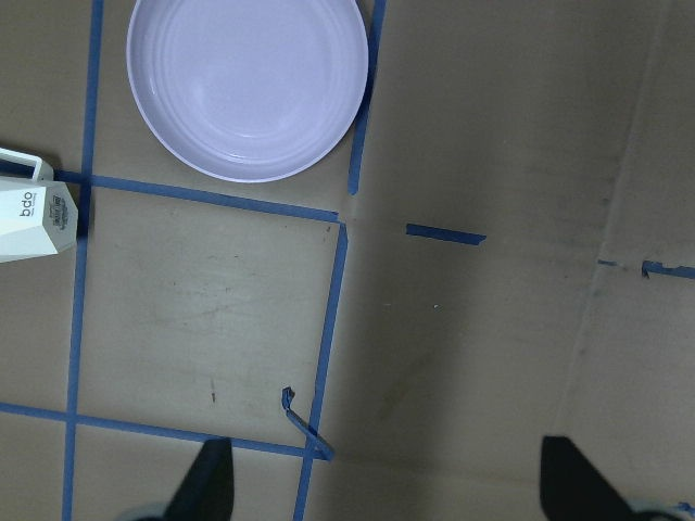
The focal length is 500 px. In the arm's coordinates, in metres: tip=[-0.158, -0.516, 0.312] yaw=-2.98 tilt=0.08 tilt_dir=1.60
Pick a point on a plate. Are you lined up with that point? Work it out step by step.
Plate: pixel (247, 87)
Spot straight below the gripper: (367, 263)
Gap right in the picture ≈ -0.105 m
Gap up in the picture ≈ 0.157 m
Picture right, in the arm's axes = (cos(yaw), sin(yaw)) = (cos(-2.98), sin(-2.98)) = (-0.987, -0.161)
Picture up, in the arm's axes = (-sin(yaw), cos(yaw)) = (0.161, -0.987)
Move = gap right × picture right + gap up × picture up = -0.105 × (-0.987, -0.161) + 0.157 × (0.161, -0.987) = (0.129, -0.138) m
Goal = tip + move = (-0.158, -0.516) + (0.129, -0.138) = (-0.029, -0.654) m
Length of the move = √(0.129² + (-0.138)²) = 0.189 m
Lined up (within 0.02 m)? 0.189 ≥ 0.02, so no
